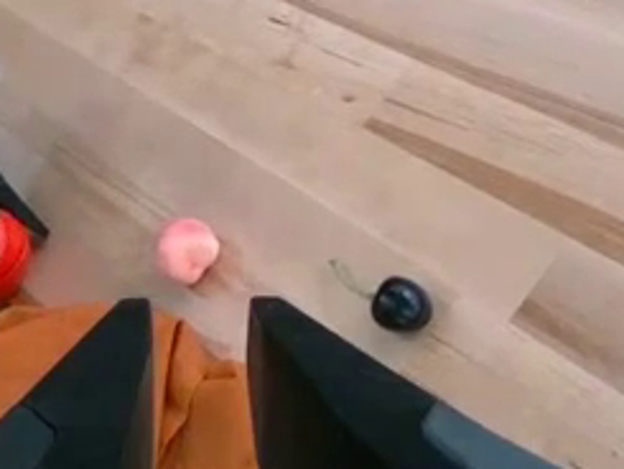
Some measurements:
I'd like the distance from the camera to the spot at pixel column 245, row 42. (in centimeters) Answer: About 48 centimeters.
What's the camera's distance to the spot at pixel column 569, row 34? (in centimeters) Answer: About 41 centimeters.
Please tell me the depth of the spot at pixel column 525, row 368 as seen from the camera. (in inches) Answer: About 14 inches.
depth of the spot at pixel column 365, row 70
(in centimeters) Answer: About 44 centimeters.
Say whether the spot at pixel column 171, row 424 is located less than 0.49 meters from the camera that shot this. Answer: Yes.
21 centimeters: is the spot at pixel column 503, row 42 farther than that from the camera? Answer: Yes.
